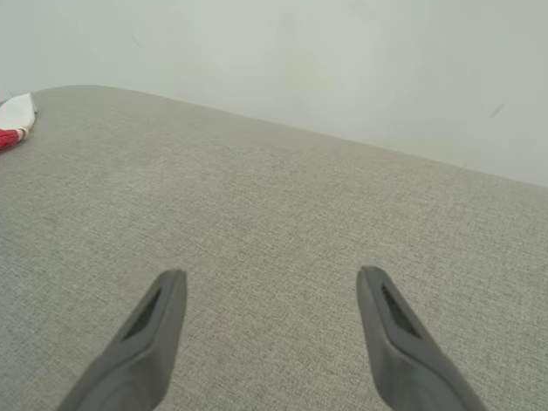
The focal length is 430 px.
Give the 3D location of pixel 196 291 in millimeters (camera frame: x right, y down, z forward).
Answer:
(-42, 47, 227)

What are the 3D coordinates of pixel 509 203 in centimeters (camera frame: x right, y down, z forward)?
(17.3, -0.2, 30.7)

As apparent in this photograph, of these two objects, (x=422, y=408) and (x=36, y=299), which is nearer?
(x=422, y=408)

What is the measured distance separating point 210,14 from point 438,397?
0.677 meters

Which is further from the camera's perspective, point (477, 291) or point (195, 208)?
point (195, 208)

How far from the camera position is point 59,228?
0.923 ft

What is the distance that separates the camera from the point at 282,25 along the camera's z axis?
603 mm

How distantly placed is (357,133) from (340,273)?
0.400 metres

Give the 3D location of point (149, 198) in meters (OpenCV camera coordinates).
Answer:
(-0.088, -0.004, 0.305)

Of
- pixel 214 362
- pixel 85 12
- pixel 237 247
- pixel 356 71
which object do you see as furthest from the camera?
pixel 85 12

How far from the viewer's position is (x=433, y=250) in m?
0.251

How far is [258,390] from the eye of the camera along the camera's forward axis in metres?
0.176

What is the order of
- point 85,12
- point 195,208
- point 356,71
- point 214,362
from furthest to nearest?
1. point 85,12
2. point 356,71
3. point 195,208
4. point 214,362

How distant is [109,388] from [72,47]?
3.029 ft

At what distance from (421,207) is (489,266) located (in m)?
0.070

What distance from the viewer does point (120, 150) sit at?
0.379 meters

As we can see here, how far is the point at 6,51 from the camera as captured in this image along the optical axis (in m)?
0.984

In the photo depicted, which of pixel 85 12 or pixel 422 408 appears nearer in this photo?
pixel 422 408

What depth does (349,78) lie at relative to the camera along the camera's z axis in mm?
579

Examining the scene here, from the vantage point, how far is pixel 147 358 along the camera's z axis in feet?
0.266

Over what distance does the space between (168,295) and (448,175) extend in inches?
11.88

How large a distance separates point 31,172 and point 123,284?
175mm

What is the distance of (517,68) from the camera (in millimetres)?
469
